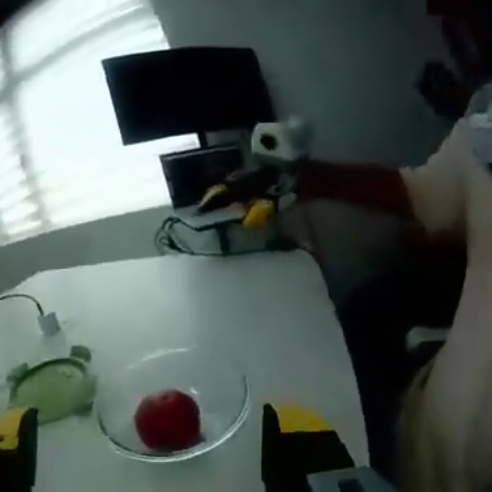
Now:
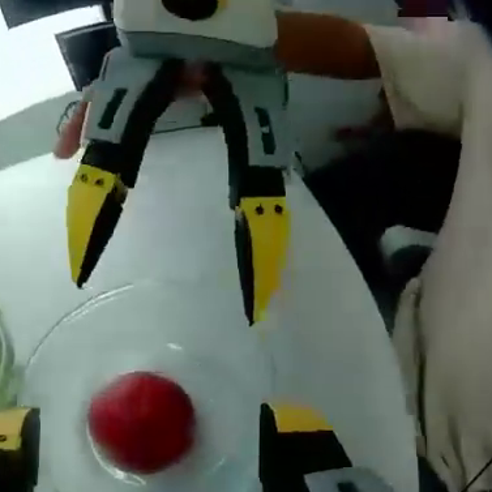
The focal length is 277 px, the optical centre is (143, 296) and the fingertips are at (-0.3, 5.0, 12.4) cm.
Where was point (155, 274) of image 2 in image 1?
[208, 345]
